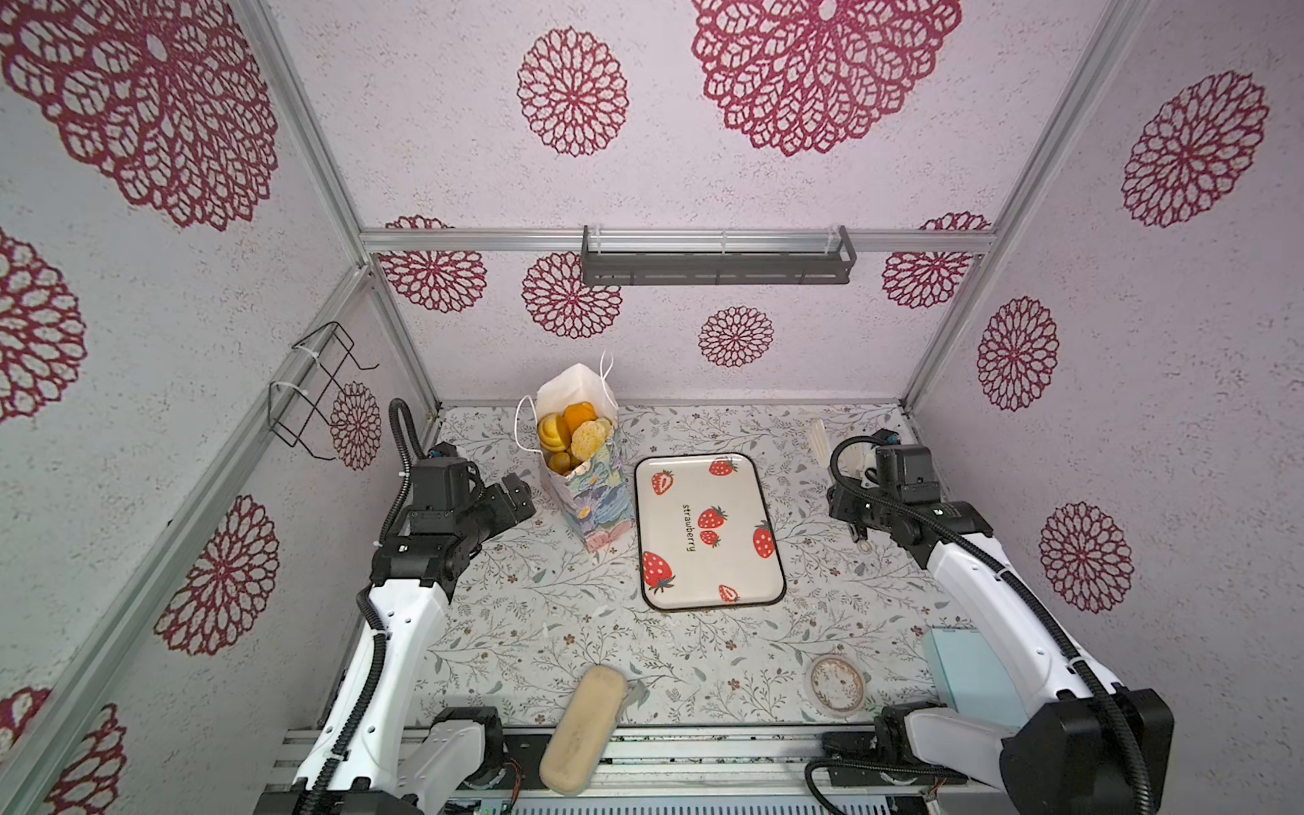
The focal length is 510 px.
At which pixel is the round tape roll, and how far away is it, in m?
(835, 686), 0.832 m
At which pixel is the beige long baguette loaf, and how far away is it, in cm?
(595, 698), 79.2 cm
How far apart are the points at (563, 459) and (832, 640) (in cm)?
57.5
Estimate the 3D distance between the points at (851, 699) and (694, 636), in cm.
26.9
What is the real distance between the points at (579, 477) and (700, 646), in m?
0.365
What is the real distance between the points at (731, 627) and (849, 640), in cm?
20.5
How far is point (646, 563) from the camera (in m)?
0.963
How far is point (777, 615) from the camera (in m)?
0.907
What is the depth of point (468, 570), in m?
0.963
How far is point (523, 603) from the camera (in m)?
0.922
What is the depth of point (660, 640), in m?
0.881
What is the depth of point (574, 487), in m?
0.797
